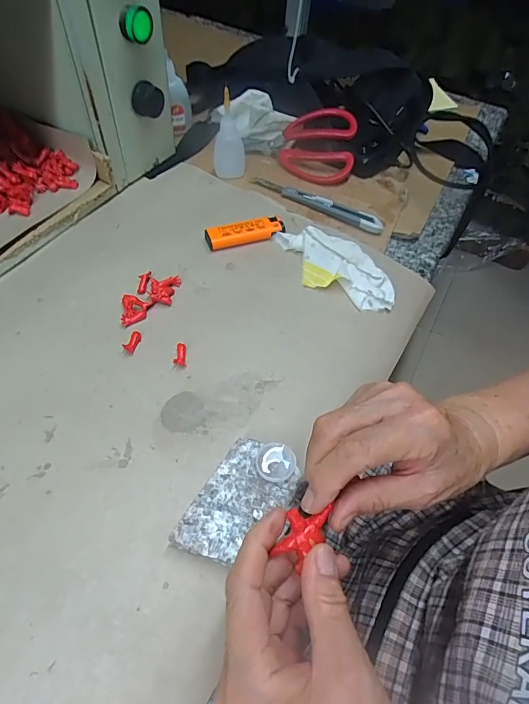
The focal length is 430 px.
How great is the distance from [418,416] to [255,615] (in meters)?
0.123

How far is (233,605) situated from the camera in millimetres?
193

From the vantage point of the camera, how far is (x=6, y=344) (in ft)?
1.172

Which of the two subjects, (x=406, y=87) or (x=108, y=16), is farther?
(x=406, y=87)

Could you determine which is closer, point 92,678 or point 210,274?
point 92,678

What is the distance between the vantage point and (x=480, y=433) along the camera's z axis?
0.264m

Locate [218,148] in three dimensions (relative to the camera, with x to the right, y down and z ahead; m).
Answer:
(-0.051, -0.229, 0.480)

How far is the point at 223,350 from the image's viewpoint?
364 millimetres

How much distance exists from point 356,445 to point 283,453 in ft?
0.298

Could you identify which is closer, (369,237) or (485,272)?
(369,237)

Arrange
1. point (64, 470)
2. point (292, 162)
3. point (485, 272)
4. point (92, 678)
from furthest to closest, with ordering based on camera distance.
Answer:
point (485, 272)
point (292, 162)
point (64, 470)
point (92, 678)

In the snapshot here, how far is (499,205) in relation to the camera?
149.1cm

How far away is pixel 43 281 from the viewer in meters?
0.398

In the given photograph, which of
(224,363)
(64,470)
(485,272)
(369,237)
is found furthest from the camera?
(485,272)

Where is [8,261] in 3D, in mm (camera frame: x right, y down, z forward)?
(-240, -84, 400)

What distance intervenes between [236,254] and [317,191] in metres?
0.145

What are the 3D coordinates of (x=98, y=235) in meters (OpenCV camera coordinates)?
(-0.171, -0.121, 0.441)

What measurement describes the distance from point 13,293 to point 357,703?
39.6 cm

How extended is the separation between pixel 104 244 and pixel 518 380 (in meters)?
0.391

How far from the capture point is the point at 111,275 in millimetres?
408

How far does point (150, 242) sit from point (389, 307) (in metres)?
0.248

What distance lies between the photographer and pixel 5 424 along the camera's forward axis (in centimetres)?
31.6

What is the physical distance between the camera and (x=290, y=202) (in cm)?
48.1
